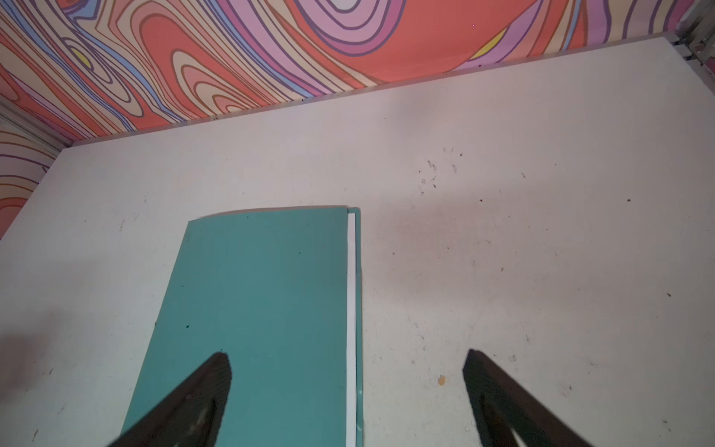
The z-distance from the camera to the thin white strip at (351, 309) is 26.9 cm.
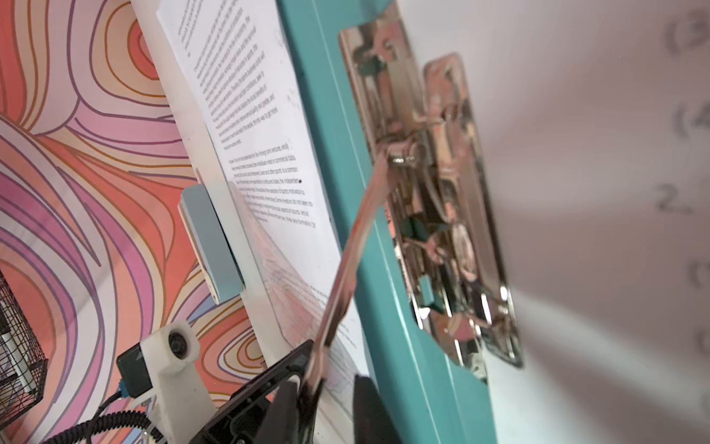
The z-distance from the camera to point (432, 136) is 8.1 cm.
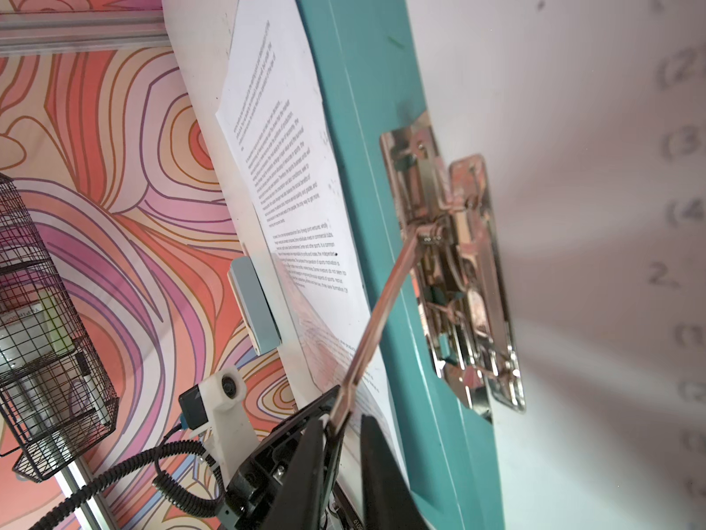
The z-distance from the camera to the teal folder at (370, 138) is 11.0 cm.
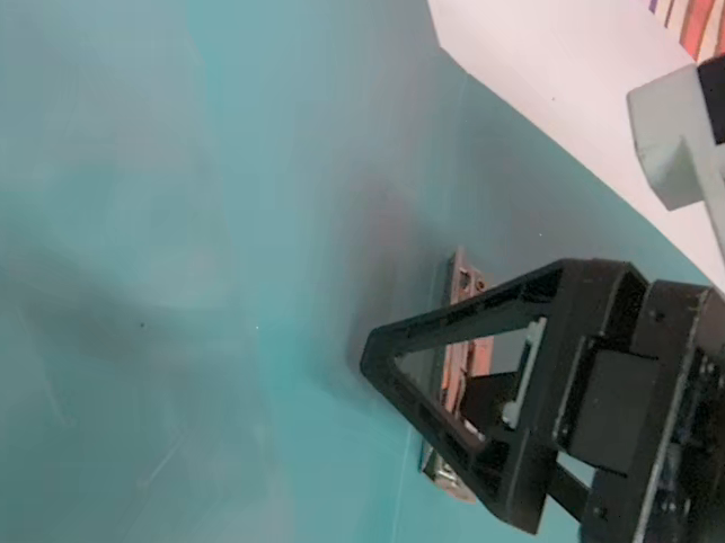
The z-distance from the camera to point (644, 367) is 19.7 cm.
